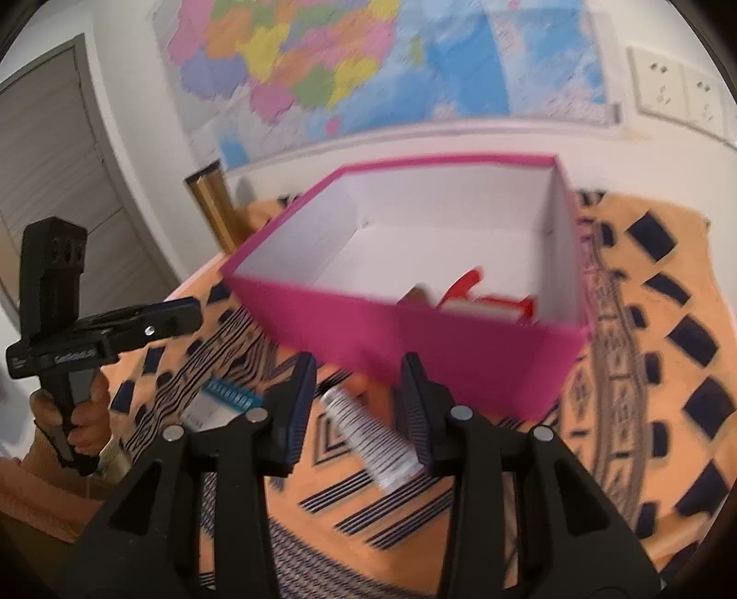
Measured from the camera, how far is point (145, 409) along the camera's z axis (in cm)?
26.7

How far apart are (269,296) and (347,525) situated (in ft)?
0.598

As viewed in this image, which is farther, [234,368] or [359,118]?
[359,118]

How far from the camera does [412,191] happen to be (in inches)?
14.03

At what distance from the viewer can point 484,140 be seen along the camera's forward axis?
306 mm

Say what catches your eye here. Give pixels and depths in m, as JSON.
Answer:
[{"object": "white squeeze tube", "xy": [373, 438], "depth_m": 0.178}]

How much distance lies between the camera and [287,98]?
1.327 ft

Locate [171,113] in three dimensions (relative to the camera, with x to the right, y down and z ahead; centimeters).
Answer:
(-55.2, -52.1, 58.0)

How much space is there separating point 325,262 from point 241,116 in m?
0.394

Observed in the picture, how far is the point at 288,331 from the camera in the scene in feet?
0.831

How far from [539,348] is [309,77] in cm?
47.2

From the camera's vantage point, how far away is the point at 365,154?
414mm

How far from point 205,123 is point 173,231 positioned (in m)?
0.765

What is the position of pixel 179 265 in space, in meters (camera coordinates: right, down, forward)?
(-0.959, -0.130, 1.312)

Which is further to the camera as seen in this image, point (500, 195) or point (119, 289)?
point (119, 289)

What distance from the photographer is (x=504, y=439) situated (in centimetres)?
6.5

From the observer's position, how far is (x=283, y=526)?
14.6cm

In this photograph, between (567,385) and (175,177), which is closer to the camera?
(567,385)
